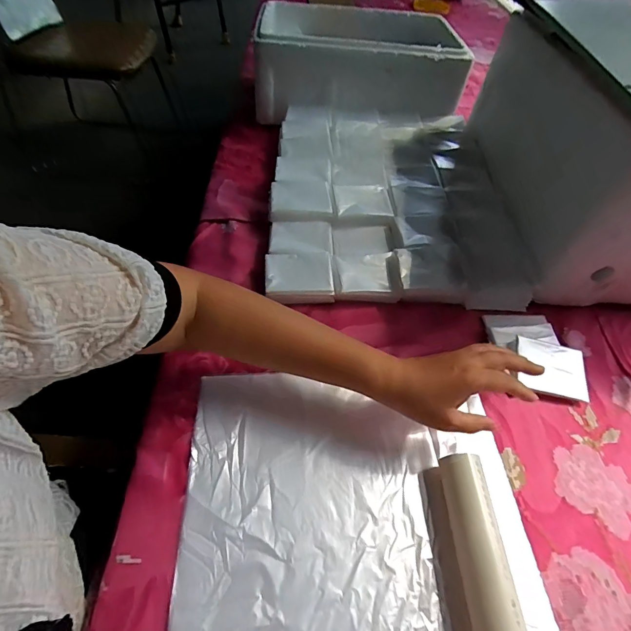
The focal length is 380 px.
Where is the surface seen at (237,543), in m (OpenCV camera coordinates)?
(-0.067, 0.195, 0.326)

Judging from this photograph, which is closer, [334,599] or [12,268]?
[12,268]

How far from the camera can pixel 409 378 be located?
0.336 m

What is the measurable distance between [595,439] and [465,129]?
540 mm

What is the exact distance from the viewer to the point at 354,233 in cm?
54.1

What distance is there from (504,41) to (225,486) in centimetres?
73.1

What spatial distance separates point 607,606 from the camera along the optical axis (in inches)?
12.70

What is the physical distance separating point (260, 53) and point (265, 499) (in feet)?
2.077

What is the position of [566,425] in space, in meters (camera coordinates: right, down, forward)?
(0.277, 0.121, 0.421)

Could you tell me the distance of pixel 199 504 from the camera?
13.35 inches

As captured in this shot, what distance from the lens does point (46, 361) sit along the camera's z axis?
0.731 feet

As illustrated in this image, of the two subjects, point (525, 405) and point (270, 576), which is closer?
point (270, 576)

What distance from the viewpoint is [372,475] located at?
372mm

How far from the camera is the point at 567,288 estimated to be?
1.595ft

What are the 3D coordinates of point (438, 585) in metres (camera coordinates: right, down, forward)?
(0.104, 0.228, 0.322)

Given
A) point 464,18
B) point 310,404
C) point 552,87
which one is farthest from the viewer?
point 464,18

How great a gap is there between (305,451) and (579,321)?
0.401 metres

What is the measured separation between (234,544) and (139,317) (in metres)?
0.210

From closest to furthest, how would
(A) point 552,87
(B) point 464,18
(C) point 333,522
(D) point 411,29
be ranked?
(C) point 333,522
(A) point 552,87
(D) point 411,29
(B) point 464,18

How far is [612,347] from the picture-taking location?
487mm

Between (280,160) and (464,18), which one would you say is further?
(464,18)

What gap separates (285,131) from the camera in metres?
0.641

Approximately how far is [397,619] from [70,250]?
0.366m
